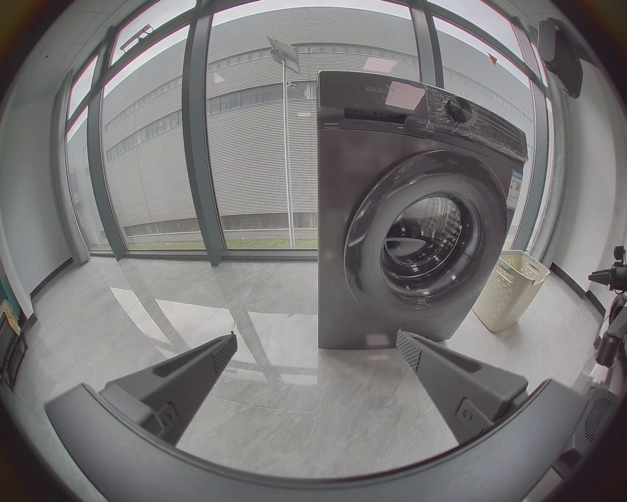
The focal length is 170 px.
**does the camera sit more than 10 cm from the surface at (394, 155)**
Yes.

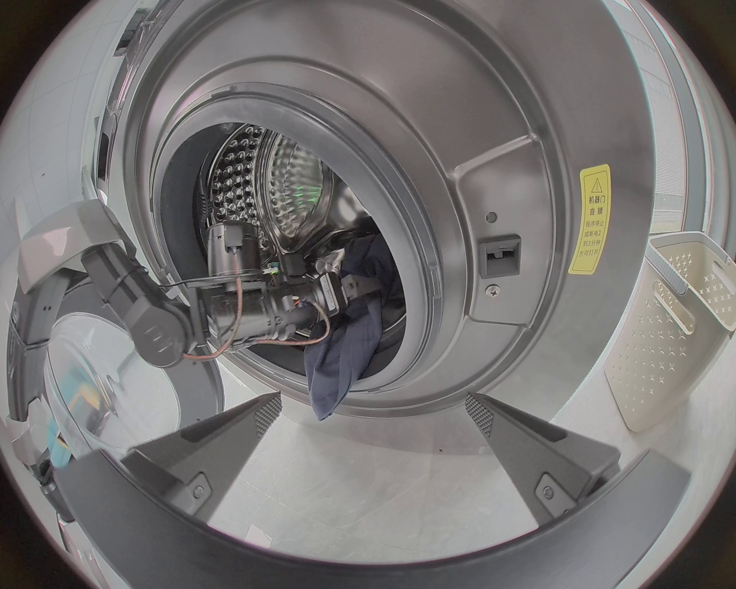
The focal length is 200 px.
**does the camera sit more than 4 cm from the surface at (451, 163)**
Yes.

